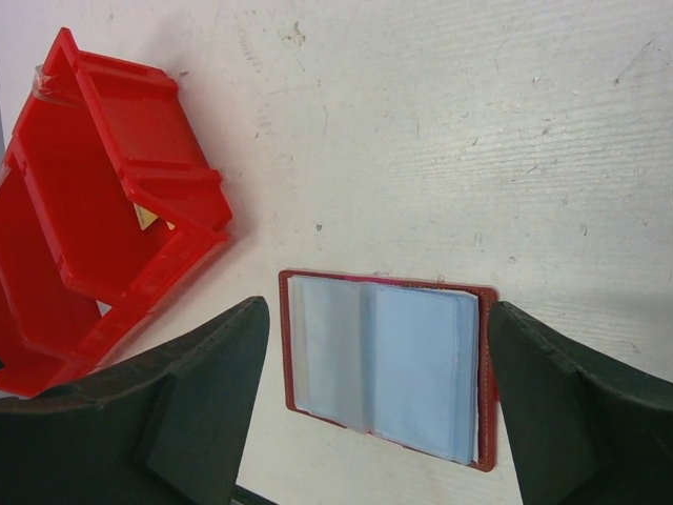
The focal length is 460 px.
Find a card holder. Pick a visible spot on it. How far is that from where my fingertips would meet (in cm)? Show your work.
Where the fingertips would meet: pixel (376, 307), depth ≈ 14.9 cm
Card holder: pixel (387, 365), depth ≈ 27.6 cm
Forward = object depth - fingertip depth = 27.6 - 14.9 = 12.7 cm
Right of the fingertips ≈ 0.4 cm
Down from the fingertips ≈ 5.1 cm
Distance = sqrt(forward^2 + right^2 + down^2) = sqrt(12.7^2 + 0.4^2 + 5.1^2) = 13.7 cm
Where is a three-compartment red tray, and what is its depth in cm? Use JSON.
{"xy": [62, 257], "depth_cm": 34.3}
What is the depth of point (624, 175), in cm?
20.5
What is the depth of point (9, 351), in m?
0.486
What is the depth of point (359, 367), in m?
0.290
